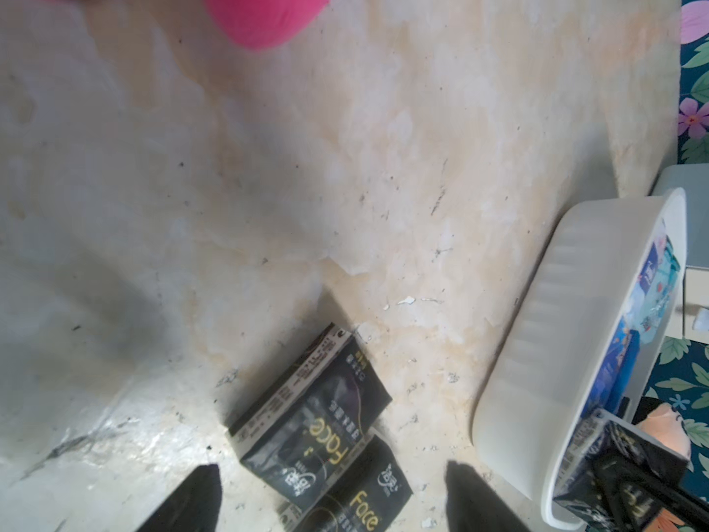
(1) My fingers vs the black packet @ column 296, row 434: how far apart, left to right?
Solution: Left by 17mm
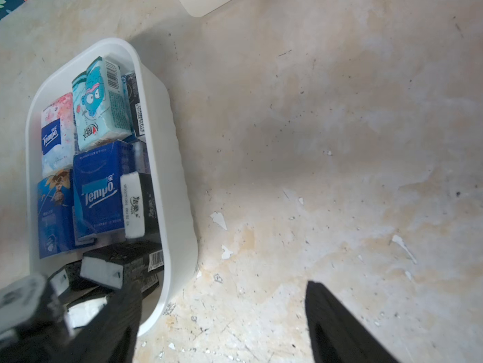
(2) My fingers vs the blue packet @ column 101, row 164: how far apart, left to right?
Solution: Left by 101mm
